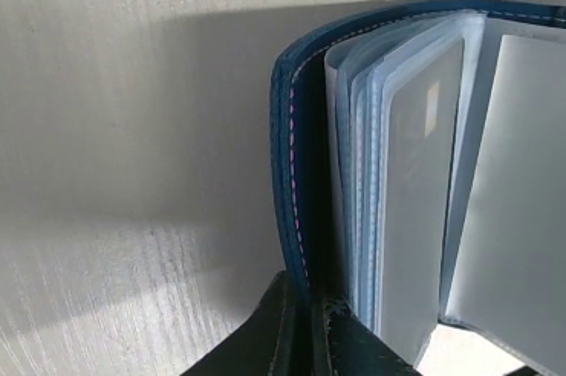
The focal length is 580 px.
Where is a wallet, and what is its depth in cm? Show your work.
Pixel: (523, 175)
Endpoints: (520, 357), (544, 5)
Apparent size = √((544 - 520)² + (357 - 5)²) = 353 px
Real size ≈ 10.2 cm
Distance from the camera = focal length · real size / apparent size = 580 · 10.2 / 353 = 16.8 cm
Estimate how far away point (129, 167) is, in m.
0.136
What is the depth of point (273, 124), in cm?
11.5
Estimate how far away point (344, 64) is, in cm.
10.7
